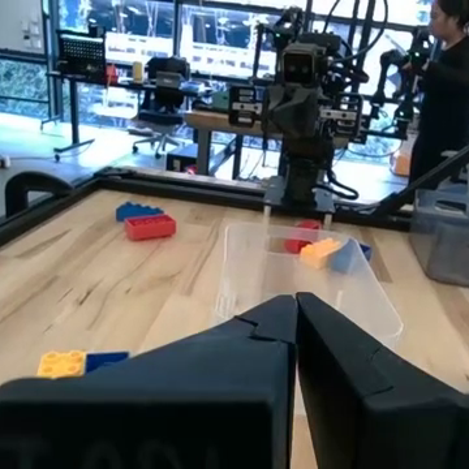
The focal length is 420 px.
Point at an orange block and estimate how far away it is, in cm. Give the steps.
Position in the image: (315, 254)
Edge pixels: (307, 264), (329, 238)
Span in the image = sqrt((329 - 307)^2 + (264 - 238)^2) = 34 px
Physical span: about 4.9 cm
Distance = focal length * physical span / span in the image = 420 * 4.9 / 34 = 60.5 cm
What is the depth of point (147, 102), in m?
3.939
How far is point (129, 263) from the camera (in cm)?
51.9
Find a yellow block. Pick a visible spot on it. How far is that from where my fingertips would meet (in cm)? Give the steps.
Where the fingertips would meet: at (293, 312), depth: about 11.0 cm
Yellow block: at (60, 364), depth: about 31.2 cm
Ahead = object depth - fingertip depth = 31.2 - 11.0 = 20.2 cm
Right of the fingertips: about -15.5 cm
Down from the fingertips: about 7.4 cm
Straight-line distance = sqrt(ahead^2 + right^2 + down^2) = sqrt(20.2^2 + (-15.5)^2 + 7.4^2) = 26.5 cm
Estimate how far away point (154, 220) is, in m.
0.600
